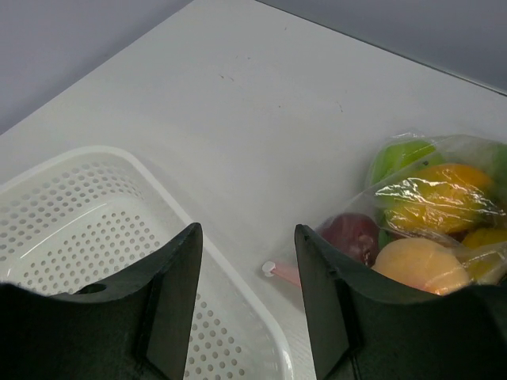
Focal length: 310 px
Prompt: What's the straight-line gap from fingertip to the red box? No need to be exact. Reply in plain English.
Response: This photo doesn't show any red box.

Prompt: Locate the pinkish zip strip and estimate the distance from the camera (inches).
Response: <278, 270>, 14in

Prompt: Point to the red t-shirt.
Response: No red t-shirt in view, so I can't say.

